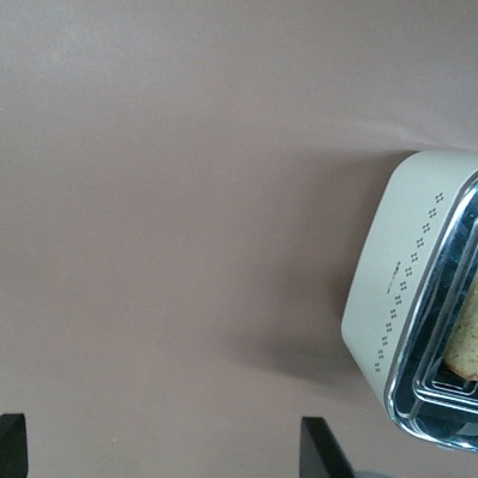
I need to center on the toaster at (x=465, y=298). Shift left or right?
Right.
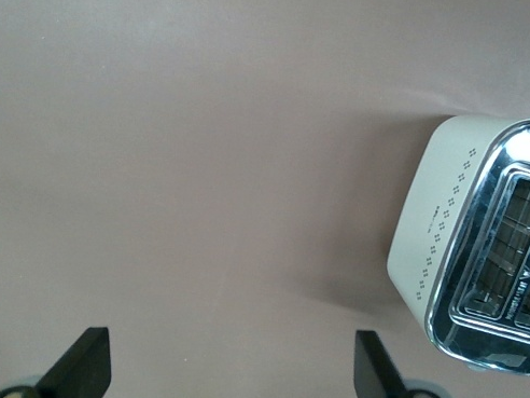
I need to center on the toaster at (x=502, y=246). Shift left or right?
Right.
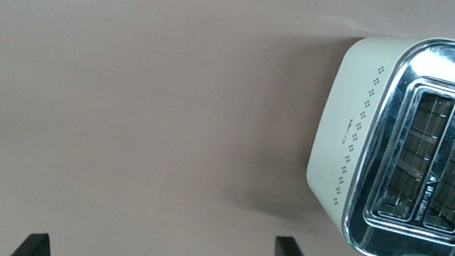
I need to center on the cream toaster at (x=411, y=153). Shift left or right?
Right.
